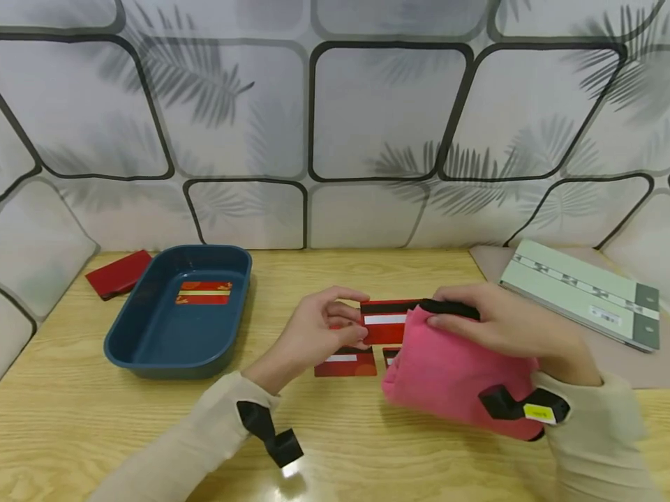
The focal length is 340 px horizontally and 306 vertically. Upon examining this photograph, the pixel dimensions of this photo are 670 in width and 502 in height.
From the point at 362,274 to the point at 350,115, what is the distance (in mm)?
302

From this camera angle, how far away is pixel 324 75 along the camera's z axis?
399mm

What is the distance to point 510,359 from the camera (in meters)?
0.33

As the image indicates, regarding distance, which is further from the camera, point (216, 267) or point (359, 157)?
point (216, 267)

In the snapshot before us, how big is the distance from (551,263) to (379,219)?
0.32 meters

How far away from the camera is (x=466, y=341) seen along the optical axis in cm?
32.7

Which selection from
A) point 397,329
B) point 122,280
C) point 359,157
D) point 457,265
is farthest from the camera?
point 457,265

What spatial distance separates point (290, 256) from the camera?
633 millimetres

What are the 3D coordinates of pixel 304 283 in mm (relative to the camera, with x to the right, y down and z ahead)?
(-54, 64, 582)

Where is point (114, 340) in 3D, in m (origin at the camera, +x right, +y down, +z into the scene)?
(-0.282, 0.127, 0.411)

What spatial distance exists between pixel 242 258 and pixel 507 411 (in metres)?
0.42

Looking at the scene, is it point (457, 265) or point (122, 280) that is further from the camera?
point (457, 265)

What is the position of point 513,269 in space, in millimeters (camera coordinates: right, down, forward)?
(307, 35, 600)

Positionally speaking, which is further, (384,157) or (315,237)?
(315,237)

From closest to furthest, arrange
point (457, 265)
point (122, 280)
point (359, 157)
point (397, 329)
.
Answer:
point (397, 329)
point (359, 157)
point (122, 280)
point (457, 265)

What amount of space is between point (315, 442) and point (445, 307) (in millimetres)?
231

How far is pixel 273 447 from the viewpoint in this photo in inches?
11.47

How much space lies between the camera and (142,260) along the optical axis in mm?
584

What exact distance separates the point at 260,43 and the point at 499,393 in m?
0.47

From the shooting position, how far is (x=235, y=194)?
20.68 inches

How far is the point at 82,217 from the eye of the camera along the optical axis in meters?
0.53

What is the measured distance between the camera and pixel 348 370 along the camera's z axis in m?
0.47

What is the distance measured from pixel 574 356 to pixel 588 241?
1.585 feet
